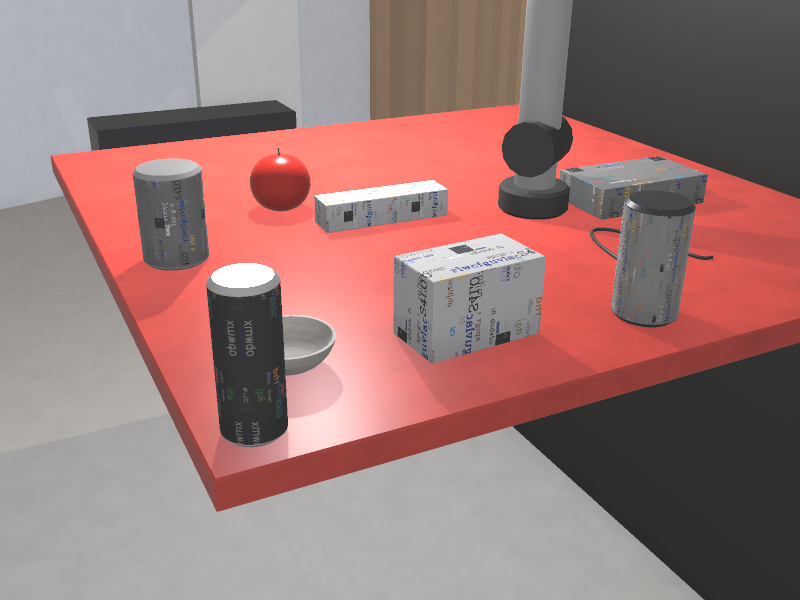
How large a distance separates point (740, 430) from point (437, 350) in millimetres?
828

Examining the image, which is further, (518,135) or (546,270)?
(518,135)

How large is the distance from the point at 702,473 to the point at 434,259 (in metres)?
0.926

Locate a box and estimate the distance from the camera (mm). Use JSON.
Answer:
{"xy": [467, 296], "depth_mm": 774}

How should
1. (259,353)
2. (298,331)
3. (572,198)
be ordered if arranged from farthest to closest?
(572,198) → (298,331) → (259,353)

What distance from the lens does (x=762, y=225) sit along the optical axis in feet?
3.677

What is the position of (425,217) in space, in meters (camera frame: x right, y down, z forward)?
(0.033, -0.108, 1.131)

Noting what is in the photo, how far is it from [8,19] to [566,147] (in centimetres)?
280.2

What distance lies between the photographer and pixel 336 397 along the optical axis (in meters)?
0.730

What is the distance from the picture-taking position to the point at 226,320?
614mm

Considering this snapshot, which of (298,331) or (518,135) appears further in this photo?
(518,135)

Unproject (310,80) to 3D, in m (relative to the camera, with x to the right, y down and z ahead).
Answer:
(-0.442, -1.084, 4.275)

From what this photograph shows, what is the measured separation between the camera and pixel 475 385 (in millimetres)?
750

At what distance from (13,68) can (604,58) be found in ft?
8.438

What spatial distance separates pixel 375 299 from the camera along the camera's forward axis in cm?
90.6

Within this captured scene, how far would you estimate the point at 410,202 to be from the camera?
1.112 metres

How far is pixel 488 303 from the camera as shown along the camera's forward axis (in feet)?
2.591

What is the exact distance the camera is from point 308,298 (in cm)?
90.7
